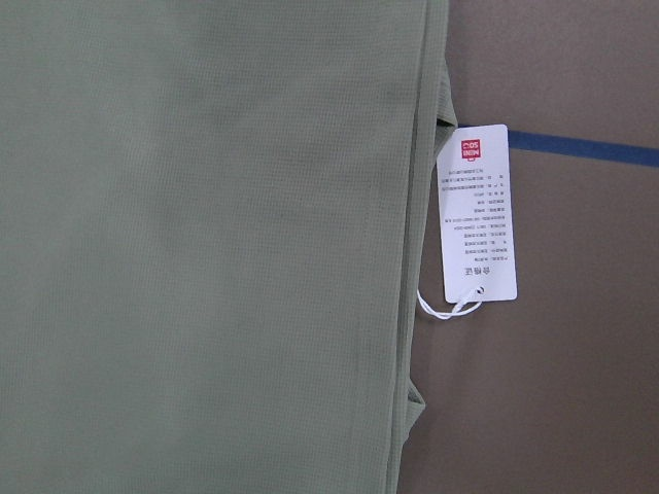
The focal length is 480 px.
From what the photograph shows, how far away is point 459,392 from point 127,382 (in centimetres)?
20.0

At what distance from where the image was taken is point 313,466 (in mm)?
279

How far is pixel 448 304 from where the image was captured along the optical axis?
0.277 metres

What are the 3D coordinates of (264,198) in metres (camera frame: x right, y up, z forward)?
(-0.039, 0.028, 0.282)

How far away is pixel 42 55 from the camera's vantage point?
0.293 meters

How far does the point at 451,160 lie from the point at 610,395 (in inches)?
6.35

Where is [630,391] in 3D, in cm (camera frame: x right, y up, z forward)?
(16.9, -8.3, 26.8)

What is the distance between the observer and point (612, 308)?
268mm

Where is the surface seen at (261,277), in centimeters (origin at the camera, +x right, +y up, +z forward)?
(-4.1, -1.9, 28.1)

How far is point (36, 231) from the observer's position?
29.5 centimetres

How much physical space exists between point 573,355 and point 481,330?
0.173 feet

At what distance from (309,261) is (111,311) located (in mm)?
127

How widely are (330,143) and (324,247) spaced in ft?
0.199

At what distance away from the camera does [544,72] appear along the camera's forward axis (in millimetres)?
271

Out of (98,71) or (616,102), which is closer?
(616,102)

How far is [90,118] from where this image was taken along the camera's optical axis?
0.291 m

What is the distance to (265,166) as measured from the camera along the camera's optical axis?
0.281 meters

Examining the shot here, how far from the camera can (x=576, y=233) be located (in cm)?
27.0

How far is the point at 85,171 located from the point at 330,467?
0.231 meters
